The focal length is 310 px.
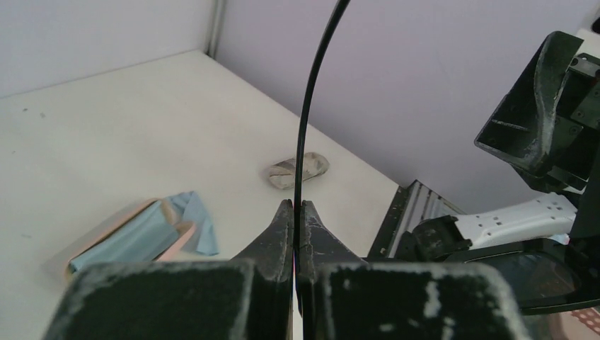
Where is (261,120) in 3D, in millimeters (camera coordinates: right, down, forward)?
(-105, -133, 783)

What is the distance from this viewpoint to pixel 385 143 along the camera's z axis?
0.840 metres

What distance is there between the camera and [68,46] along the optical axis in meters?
0.595

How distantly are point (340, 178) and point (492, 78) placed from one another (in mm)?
396

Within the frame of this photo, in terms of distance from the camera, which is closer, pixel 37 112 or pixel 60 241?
pixel 60 241

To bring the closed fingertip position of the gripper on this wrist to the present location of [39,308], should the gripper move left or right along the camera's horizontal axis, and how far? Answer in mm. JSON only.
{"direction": "left", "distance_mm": 311}

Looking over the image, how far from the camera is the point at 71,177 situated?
48.9 cm

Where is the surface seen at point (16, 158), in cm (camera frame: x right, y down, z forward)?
(-45.3, -2.3, 47.8)

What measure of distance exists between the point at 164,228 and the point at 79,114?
316 millimetres

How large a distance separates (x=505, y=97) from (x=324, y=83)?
24.71 inches

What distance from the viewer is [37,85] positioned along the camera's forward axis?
0.587m

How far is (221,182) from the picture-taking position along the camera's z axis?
1.955 ft

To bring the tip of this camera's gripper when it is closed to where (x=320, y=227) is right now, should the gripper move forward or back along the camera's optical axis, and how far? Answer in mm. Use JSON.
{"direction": "back", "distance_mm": 43}

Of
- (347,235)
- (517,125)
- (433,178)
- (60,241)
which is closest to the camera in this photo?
(517,125)

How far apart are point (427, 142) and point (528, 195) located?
0.268 metres

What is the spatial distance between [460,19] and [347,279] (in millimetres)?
760

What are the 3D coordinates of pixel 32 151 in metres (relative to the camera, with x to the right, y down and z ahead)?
(-0.444, -0.034, 0.496)

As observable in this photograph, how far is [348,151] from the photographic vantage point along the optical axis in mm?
835

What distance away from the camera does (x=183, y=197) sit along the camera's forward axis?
0.530 metres

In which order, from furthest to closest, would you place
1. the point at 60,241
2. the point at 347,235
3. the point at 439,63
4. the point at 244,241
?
the point at 439,63, the point at 347,235, the point at 244,241, the point at 60,241

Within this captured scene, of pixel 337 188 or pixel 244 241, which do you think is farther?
pixel 337 188

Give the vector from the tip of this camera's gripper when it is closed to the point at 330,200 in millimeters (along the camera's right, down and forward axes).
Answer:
(64, 43, 526)

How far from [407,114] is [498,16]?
26.8cm

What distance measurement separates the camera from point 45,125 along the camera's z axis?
21.23 inches

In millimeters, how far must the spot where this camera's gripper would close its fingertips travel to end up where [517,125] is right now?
201

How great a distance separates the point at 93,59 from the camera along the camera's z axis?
65.4cm

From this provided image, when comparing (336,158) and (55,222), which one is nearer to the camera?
(55,222)
